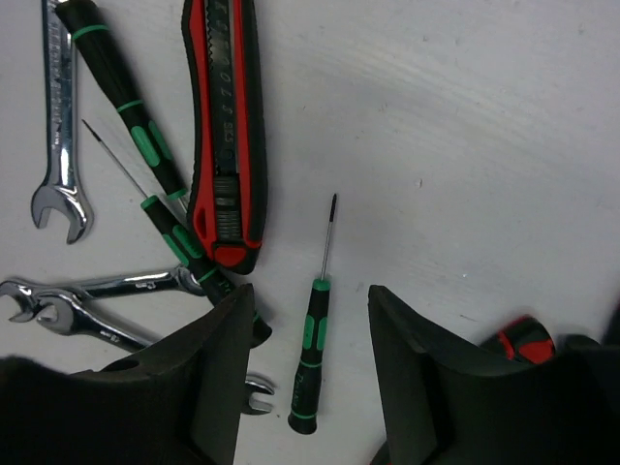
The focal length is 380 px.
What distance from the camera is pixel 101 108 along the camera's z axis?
7.62 inches

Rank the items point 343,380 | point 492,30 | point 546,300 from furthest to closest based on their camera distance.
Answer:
point 343,380, point 546,300, point 492,30

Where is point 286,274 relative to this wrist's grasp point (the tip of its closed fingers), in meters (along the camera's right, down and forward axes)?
(-0.014, -0.001, 0.065)

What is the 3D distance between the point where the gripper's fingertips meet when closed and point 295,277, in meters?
0.066

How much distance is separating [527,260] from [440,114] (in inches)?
3.52

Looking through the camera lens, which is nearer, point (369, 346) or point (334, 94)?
point (334, 94)

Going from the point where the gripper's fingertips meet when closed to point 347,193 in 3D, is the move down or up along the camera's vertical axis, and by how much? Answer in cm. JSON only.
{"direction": "up", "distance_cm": 4.5}

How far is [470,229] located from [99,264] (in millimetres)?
211

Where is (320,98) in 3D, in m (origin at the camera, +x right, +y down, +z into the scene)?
(0.003, -0.066, 0.183)

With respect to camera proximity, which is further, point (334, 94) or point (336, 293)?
point (336, 293)

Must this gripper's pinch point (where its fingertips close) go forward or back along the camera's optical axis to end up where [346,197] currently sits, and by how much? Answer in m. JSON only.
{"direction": "forward", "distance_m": 0.048}

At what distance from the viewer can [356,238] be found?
0.204 m

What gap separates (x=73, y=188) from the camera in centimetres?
20.8

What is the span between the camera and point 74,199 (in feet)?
0.689

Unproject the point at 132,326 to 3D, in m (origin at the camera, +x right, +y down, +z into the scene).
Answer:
(-0.113, 0.057, 0.235)

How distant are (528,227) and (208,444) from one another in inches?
7.02

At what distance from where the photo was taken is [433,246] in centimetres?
20.1

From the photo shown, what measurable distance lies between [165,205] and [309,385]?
129 mm

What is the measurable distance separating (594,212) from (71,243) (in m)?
0.284

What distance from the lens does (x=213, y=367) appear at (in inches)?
3.57

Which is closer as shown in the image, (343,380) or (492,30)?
(492,30)

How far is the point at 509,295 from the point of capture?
0.675ft

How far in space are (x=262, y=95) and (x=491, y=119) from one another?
0.359ft

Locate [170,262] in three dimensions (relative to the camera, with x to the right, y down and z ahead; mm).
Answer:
(-82, 15, 218)

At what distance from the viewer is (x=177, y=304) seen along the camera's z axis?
227 mm

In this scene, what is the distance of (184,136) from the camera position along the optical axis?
0.194 metres

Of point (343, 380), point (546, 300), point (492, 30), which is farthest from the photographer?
point (343, 380)
